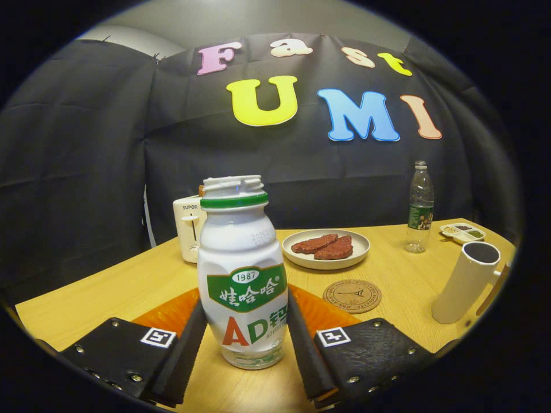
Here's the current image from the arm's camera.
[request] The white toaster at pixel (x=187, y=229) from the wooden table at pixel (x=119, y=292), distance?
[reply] 8.6 in
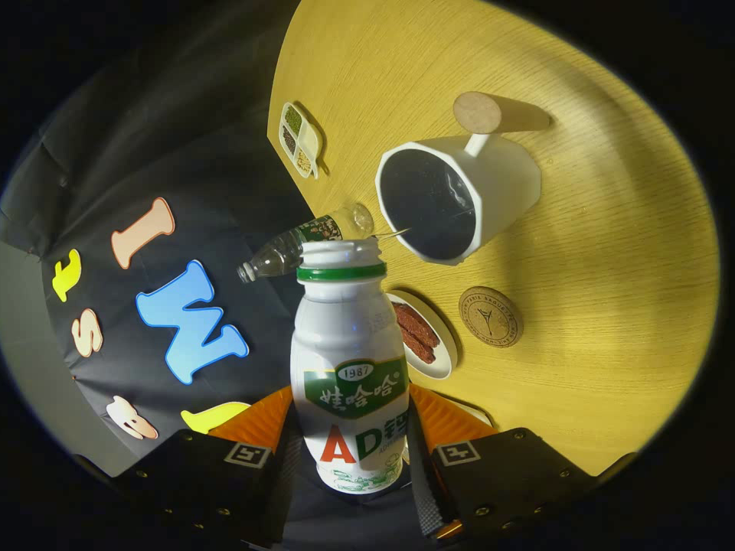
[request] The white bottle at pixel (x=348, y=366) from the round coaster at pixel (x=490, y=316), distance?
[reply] 9.6 in
